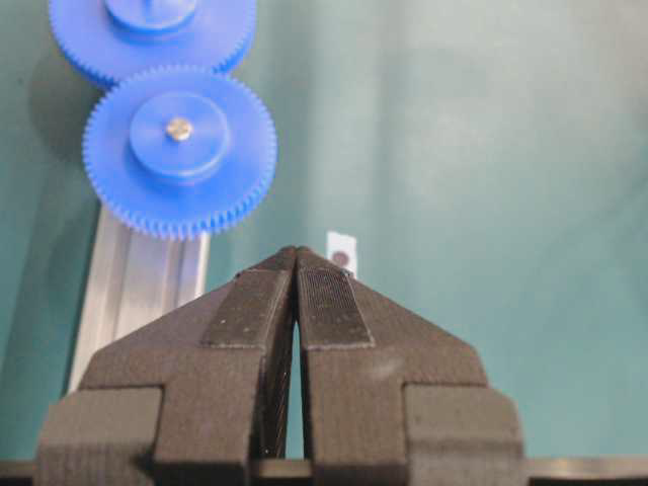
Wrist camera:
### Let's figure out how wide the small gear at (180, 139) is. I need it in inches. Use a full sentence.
A grasp on the small gear at (180, 139) requires a jaw opening of about 4.0 inches.

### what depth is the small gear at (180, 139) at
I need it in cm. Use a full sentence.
The z-distance from the camera to the small gear at (180, 139) is 33.9 centimetres.

